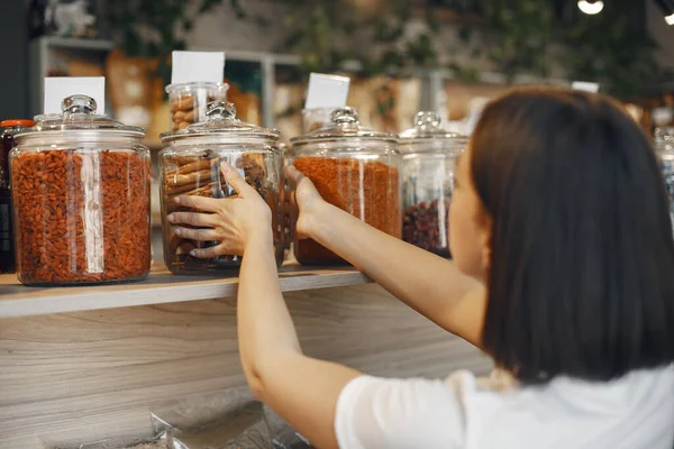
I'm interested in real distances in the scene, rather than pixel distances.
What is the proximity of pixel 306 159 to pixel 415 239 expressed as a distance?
283 mm

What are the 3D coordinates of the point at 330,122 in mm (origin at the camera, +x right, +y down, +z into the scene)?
(-12, -198, 1527)

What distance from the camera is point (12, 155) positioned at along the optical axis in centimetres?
106

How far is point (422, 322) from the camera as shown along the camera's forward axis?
1676mm

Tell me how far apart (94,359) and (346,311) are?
0.51m

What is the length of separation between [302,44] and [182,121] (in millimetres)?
2774

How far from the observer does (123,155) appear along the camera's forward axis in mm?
1061

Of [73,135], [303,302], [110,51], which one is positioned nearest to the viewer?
[73,135]

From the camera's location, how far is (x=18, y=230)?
1049mm

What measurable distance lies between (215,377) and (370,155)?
0.48m

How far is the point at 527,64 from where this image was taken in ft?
15.3

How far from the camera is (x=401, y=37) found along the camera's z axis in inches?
168

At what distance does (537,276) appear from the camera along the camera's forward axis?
0.85m

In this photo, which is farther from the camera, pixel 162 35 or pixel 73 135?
pixel 162 35

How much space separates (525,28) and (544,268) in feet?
13.1

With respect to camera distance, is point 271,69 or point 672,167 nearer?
point 672,167

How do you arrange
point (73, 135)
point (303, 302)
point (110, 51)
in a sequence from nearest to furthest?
point (73, 135) → point (303, 302) → point (110, 51)

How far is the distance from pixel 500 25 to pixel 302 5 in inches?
48.3

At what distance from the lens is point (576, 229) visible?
2.77 feet

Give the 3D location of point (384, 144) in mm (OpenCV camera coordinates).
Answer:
(81, -137, 1331)

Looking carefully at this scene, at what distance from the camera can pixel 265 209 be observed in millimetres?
1108

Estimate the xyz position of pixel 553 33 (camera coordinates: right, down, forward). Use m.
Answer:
(1.33, -1.18, 4.80)
